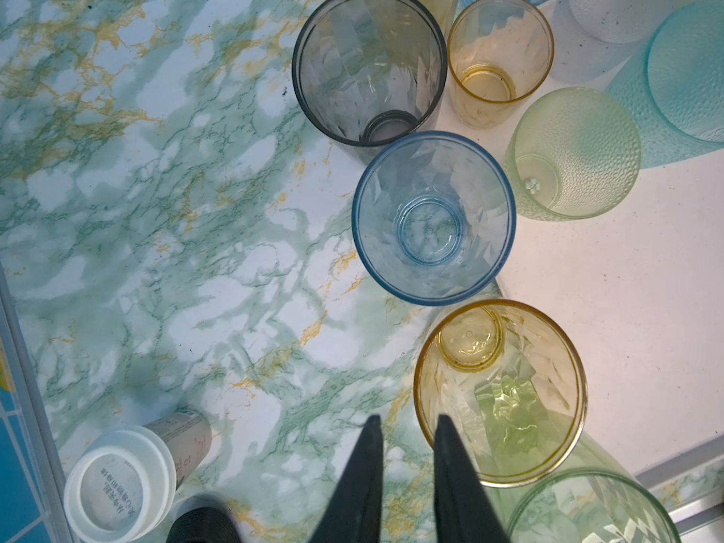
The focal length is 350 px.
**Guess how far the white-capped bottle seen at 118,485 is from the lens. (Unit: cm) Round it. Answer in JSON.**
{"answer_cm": 29}

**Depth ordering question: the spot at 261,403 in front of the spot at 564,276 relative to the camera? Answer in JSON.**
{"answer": false}

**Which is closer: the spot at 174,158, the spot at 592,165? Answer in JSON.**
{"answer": "spot at 592,165"}

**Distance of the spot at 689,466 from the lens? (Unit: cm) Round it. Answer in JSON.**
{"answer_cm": 26}

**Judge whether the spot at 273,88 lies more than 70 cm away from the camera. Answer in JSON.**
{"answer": false}

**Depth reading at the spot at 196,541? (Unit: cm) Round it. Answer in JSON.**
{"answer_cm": 33}

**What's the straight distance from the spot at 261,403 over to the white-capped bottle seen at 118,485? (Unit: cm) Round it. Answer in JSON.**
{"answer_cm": 10}

